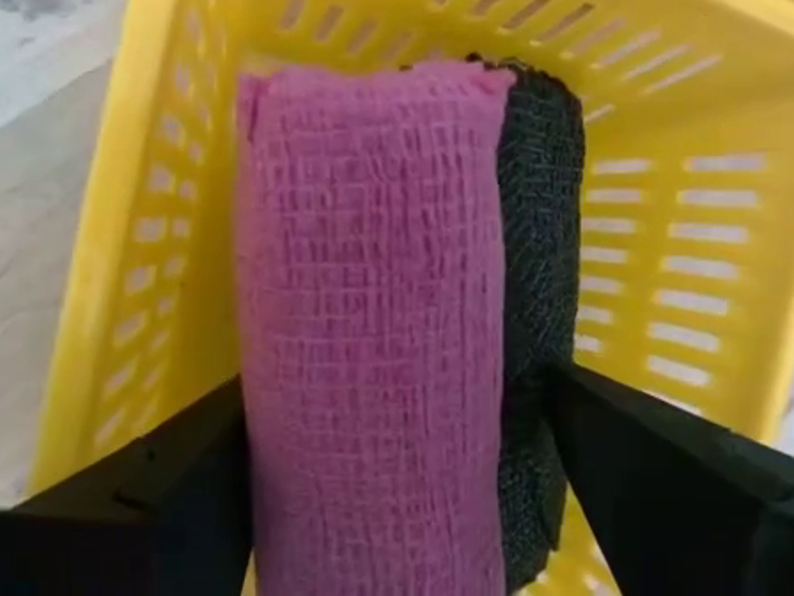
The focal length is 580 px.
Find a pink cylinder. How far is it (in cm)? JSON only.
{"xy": [365, 277], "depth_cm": 6.9}
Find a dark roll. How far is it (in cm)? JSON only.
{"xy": [534, 403], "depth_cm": 9.9}
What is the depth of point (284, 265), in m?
0.070
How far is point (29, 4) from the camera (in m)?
0.104
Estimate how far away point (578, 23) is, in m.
0.098
